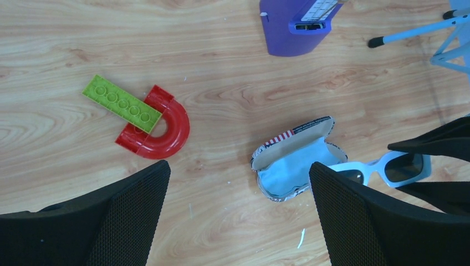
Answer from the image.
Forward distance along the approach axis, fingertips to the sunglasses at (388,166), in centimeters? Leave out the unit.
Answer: 6.7
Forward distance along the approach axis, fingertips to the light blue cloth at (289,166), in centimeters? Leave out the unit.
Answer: 13.4
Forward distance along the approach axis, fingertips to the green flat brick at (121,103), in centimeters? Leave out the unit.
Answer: 15.0
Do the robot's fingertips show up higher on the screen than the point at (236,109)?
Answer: no
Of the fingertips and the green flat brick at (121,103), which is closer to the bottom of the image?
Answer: the fingertips
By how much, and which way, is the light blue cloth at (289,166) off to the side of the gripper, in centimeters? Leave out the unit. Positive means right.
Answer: +8.0
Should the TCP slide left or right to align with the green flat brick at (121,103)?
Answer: left
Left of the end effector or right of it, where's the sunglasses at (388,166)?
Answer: right
